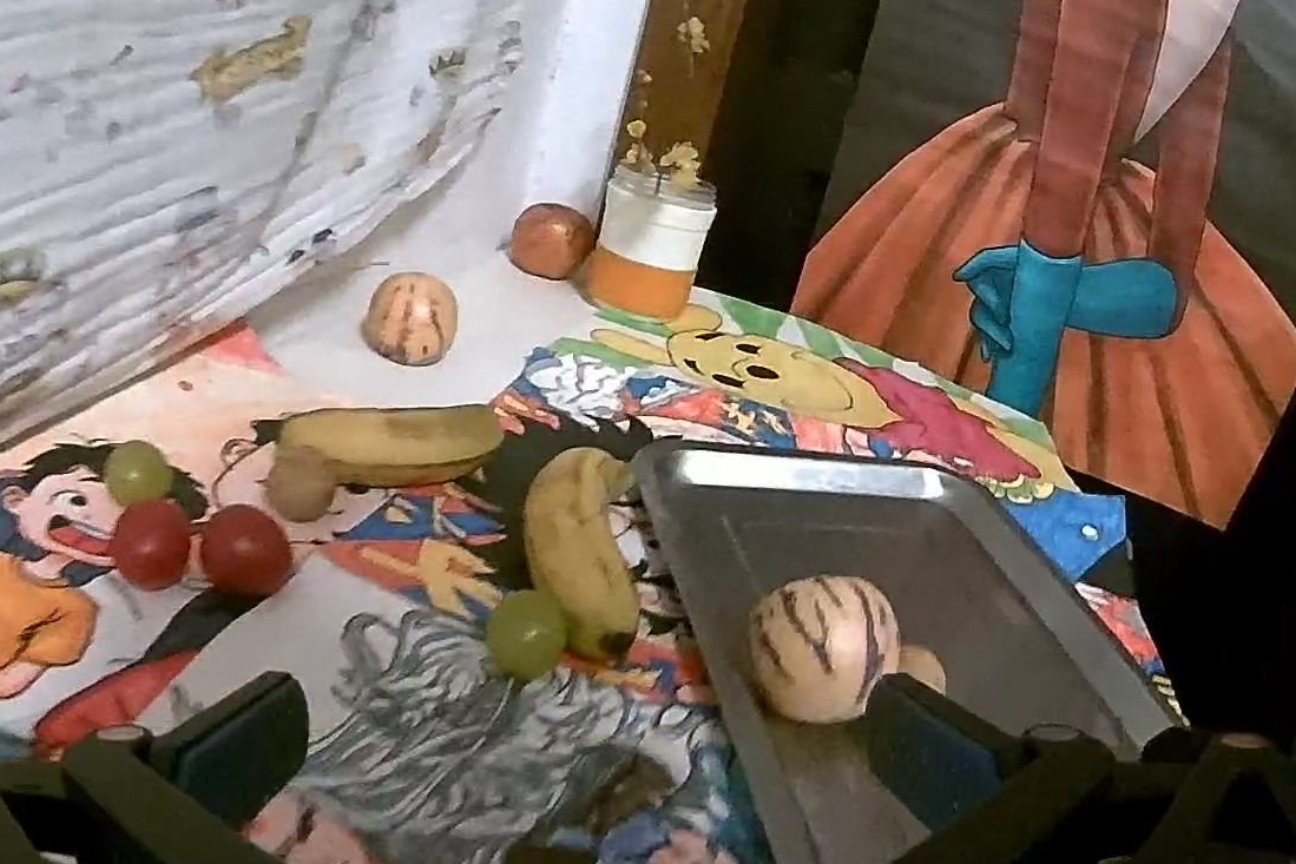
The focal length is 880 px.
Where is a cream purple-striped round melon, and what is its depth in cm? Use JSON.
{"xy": [824, 650], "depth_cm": 26.6}
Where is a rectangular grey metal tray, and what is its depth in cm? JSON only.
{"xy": [989, 531], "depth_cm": 42.7}
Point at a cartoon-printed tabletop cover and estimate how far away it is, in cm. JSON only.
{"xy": [462, 712], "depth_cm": 25.4}
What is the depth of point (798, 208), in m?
0.890
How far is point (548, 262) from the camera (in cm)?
68.5
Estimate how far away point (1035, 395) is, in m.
0.871
